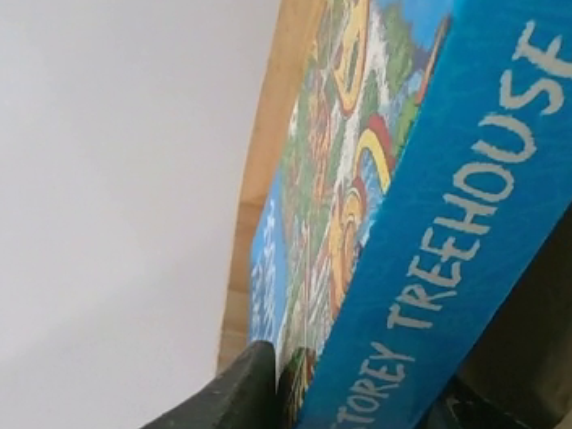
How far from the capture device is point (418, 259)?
85 millimetres

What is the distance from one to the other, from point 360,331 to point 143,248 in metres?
0.377

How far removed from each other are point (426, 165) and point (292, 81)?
20.2 centimetres

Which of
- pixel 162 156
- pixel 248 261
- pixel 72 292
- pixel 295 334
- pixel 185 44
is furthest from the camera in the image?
pixel 72 292

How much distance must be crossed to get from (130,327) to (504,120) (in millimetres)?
471

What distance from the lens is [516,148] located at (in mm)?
72

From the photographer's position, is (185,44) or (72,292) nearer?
(185,44)

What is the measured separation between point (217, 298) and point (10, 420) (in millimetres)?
252

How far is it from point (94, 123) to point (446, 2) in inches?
14.03

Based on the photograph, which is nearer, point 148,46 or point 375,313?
point 375,313

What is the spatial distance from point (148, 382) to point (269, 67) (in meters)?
0.362

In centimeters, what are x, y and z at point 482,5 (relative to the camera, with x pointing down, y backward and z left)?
(-2.1, -6.3, -2.0)

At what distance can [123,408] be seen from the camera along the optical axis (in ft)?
1.876

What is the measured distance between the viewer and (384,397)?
0.348 feet

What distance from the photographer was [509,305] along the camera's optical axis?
0.129 metres

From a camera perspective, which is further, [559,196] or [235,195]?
[235,195]

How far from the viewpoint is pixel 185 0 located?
353 millimetres

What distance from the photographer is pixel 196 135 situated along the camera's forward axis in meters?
0.401

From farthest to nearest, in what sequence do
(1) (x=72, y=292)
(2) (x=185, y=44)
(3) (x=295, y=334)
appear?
(1) (x=72, y=292) → (2) (x=185, y=44) → (3) (x=295, y=334)

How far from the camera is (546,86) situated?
6.7cm

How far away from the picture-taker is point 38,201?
434 mm

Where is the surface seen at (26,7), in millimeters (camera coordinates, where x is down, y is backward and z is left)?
(-108, -359, 135)

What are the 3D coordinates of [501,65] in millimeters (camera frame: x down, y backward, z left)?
(-16, -66, -23)
